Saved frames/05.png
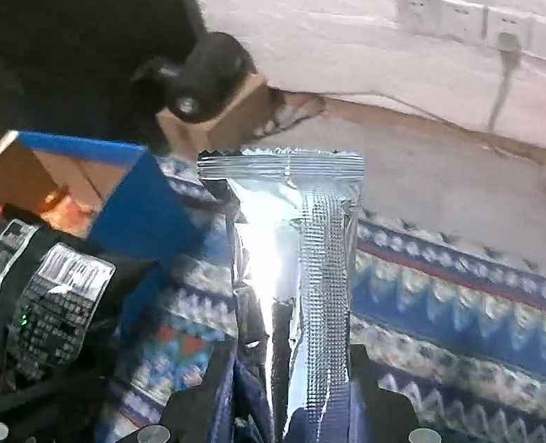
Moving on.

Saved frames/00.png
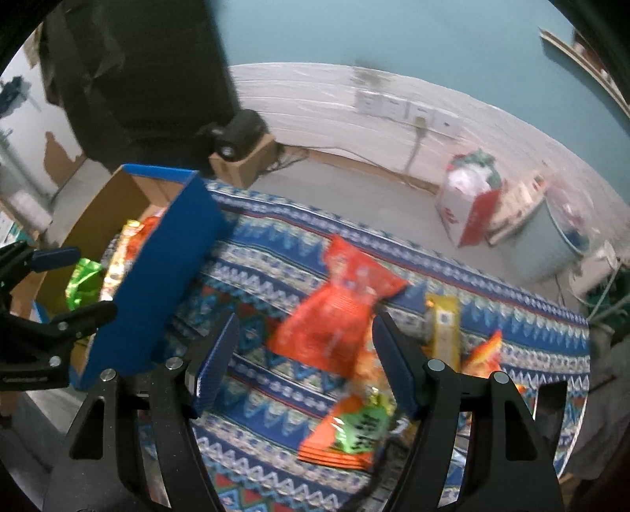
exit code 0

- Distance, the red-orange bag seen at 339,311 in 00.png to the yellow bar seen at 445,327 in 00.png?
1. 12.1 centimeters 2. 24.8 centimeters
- 1
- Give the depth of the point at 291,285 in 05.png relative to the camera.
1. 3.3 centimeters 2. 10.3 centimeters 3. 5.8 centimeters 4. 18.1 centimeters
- 2
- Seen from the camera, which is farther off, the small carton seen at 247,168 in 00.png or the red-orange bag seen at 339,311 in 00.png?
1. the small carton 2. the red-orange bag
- 1
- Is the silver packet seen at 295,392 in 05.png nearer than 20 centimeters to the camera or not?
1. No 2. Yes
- 2
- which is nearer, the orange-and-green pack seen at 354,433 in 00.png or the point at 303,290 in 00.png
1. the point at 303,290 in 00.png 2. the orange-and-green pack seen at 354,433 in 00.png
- 2
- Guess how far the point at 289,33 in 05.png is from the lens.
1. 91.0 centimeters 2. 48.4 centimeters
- 1
